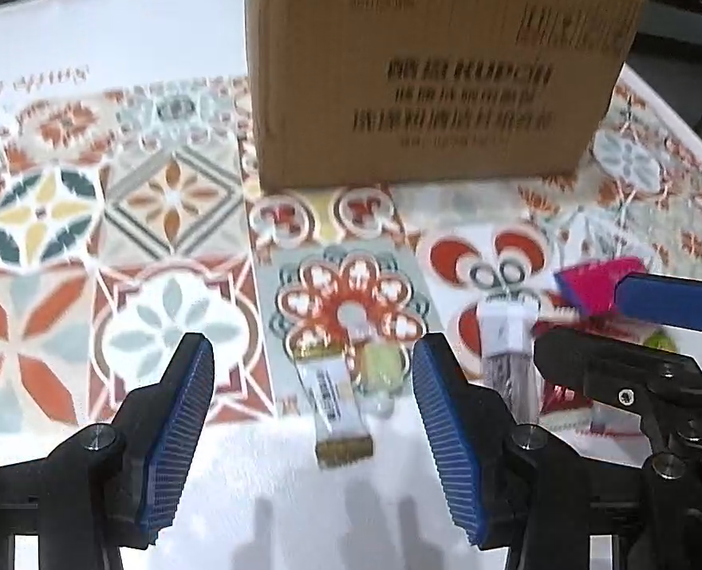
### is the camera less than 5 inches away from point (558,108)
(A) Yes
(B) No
B

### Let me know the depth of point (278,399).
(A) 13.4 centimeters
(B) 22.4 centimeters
B

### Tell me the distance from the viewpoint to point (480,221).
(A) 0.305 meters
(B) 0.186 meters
A

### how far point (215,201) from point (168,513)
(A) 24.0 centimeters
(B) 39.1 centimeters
A

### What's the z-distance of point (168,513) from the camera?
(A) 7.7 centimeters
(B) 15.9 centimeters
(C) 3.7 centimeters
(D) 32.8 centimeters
A

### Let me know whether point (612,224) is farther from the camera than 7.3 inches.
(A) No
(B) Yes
B

